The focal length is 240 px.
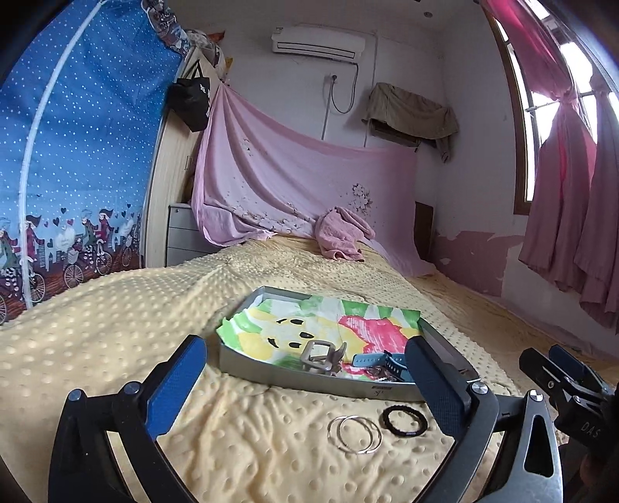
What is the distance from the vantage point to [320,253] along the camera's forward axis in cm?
120.8

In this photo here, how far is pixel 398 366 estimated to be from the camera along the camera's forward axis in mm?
274

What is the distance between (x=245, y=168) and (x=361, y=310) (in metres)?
1.361

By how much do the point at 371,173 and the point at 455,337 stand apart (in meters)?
1.533

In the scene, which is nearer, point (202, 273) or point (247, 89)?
point (202, 273)

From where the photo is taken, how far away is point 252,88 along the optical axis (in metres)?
1.513

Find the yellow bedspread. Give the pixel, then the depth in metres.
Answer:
[116,329], 0.208 metres

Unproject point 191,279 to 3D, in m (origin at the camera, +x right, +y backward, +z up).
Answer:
(-0.235, -0.450, -0.021)

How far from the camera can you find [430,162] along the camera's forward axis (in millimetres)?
1663

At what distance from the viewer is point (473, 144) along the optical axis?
1.211 m

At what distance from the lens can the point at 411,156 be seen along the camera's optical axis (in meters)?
1.655

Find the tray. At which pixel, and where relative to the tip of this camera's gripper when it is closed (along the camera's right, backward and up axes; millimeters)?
(310, 377), offset (4, -94, -74)

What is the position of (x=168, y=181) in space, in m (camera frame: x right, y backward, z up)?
(-0.820, -1.178, 0.527)

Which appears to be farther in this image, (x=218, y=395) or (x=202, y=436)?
(x=218, y=395)

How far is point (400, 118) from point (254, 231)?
4.646ft

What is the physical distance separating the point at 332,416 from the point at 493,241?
1.413 metres

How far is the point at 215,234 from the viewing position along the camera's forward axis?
50.07 inches

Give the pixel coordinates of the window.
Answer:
(545, 124)

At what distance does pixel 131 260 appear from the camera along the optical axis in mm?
928

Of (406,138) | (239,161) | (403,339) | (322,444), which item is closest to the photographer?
(322,444)
